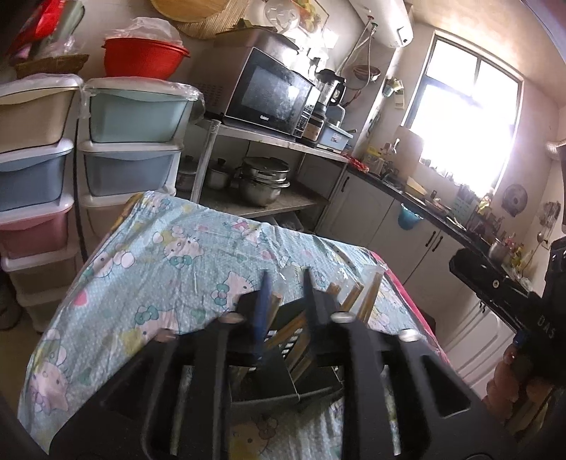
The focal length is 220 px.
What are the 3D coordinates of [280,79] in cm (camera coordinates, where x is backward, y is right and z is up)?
(-66.9, -0.7, 53.5)

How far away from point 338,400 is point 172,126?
0.741 m

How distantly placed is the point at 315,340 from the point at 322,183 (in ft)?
5.385

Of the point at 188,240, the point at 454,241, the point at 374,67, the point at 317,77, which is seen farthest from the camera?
the point at 374,67

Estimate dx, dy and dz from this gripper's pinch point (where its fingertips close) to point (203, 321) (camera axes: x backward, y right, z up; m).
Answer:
(-0.156, -0.116, -0.106)

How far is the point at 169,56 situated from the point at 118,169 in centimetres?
33.8

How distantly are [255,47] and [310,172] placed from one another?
1.211 meters

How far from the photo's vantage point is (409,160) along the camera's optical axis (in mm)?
1661

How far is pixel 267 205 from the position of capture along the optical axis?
1.068 metres

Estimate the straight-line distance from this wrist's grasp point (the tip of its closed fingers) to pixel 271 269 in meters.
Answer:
0.330

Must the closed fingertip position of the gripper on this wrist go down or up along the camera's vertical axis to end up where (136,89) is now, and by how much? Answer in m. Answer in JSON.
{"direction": "up", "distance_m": 0.354}

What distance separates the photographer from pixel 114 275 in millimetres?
270

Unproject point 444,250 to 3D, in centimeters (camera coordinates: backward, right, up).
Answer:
(-118.2, 111.0, -17.0)

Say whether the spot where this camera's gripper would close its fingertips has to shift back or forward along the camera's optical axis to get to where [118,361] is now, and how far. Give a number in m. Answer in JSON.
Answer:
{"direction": "forward", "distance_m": 0.040}

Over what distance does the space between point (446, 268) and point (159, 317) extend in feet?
5.309

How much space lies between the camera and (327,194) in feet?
5.341

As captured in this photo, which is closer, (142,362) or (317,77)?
(142,362)

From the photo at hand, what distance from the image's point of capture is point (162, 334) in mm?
63

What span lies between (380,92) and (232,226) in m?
1.785

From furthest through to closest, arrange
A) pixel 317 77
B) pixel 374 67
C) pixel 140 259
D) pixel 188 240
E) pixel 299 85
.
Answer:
1. pixel 374 67
2. pixel 317 77
3. pixel 299 85
4. pixel 188 240
5. pixel 140 259

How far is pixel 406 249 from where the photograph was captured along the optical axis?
1350 millimetres

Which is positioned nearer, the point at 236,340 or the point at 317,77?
the point at 236,340

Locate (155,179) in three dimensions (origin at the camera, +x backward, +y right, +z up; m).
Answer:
(-0.581, -0.388, 0.143)

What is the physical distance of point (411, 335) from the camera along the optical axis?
0.063 meters

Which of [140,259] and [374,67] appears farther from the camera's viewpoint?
[374,67]

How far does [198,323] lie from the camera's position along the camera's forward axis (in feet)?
0.914

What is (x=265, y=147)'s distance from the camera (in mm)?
1332
